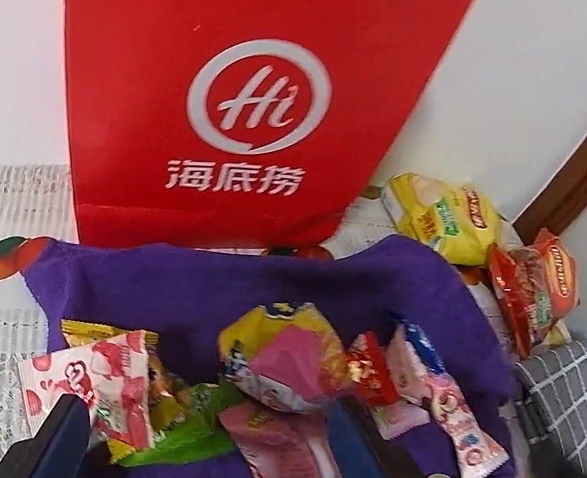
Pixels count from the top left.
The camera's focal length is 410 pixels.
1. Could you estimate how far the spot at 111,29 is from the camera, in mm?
It's about 174 millimetres away.
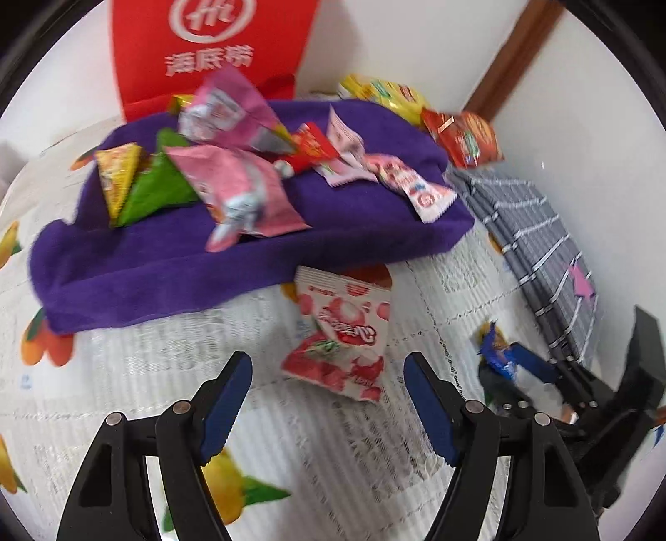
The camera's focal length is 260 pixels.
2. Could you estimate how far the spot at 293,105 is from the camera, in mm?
It's about 238 millimetres away.
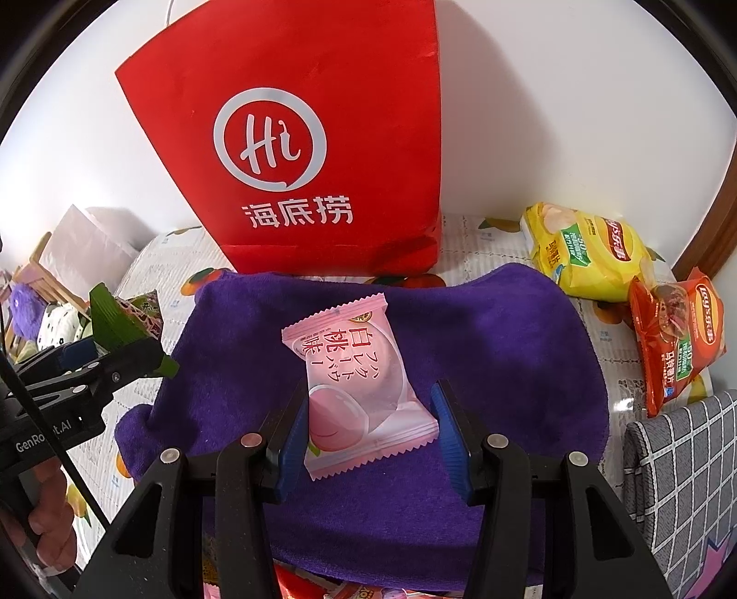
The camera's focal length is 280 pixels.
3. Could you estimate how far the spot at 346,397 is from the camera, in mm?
It's about 107 millimetres away.
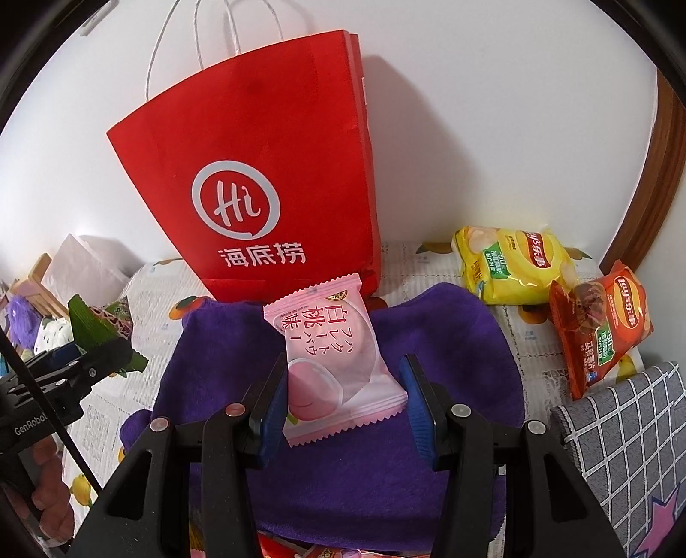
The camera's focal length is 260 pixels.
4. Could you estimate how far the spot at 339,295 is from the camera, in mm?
It's about 131 millimetres away.
